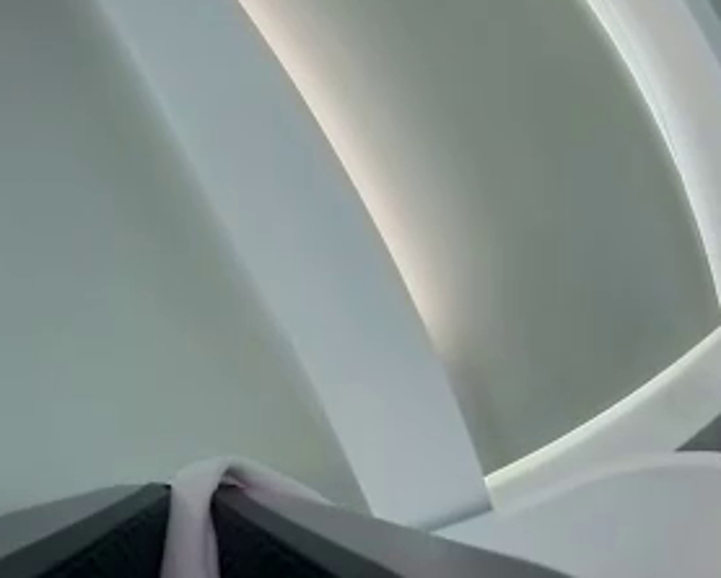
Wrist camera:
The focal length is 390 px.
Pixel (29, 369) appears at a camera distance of 67.5 centimeters.
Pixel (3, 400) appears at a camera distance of 66.5 centimeters.
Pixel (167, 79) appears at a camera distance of 56.9 centimeters.
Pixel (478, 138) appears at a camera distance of 79.7 centimeters.
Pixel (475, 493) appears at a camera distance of 67.5 centimeters.
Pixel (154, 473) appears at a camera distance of 73.8 centimeters.
